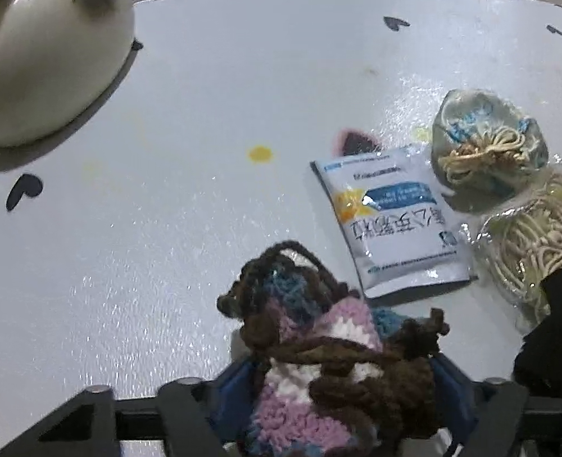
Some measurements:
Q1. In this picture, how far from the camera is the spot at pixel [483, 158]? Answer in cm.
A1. The spot at pixel [483, 158] sits about 20.7cm away.

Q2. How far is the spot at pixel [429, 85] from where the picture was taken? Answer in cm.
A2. The depth is 30.8cm.

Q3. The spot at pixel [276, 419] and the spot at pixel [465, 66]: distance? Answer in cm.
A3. They're about 34.1cm apart.

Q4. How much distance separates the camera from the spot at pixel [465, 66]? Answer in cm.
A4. That's 33.3cm.

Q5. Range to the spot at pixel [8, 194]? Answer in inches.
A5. About 9.2in from the camera.

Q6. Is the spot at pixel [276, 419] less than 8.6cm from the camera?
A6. no

